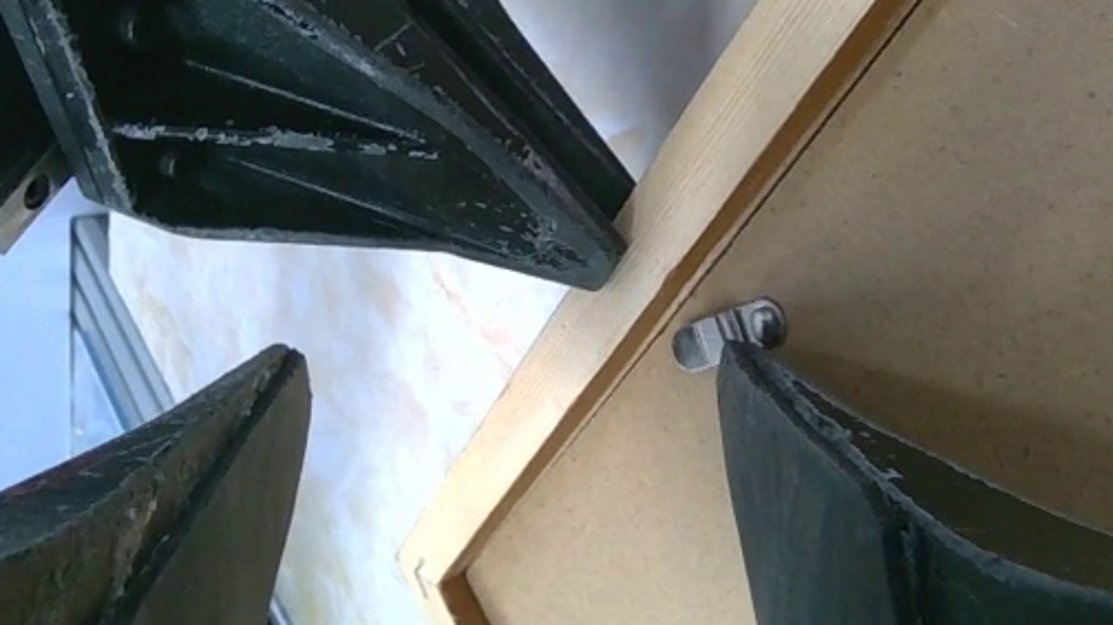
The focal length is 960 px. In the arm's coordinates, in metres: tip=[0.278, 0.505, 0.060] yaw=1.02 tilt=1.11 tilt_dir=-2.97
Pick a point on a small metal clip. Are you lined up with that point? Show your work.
Small metal clip: at (749, 323)
Going straight down, the gripper lands at: (651, 334)
Gap right in the image ≈ 0.022 m
Gap up in the image ≈ 0.006 m
Image right, in the arm's axes = (cos(yaw), sin(yaw)) = (cos(1.02), sin(1.02)) = (0.523, 0.852)
Image up, in the arm's axes = (-sin(yaw), cos(yaw)) = (-0.852, 0.523)
Move = gap right * image right + gap up * image up = 0.022 * (0.523, 0.852) + 0.006 * (-0.852, 0.523) = (0.006, 0.022) m
Goal = tip + move = (0.278, 0.505) + (0.006, 0.022) = (0.284, 0.527) m
Distance to move = sqrt(0.006^2 + 0.022^2) = 0.023 m
Lined up (within 0.02 m)? 0.023 >= 0.02, so no
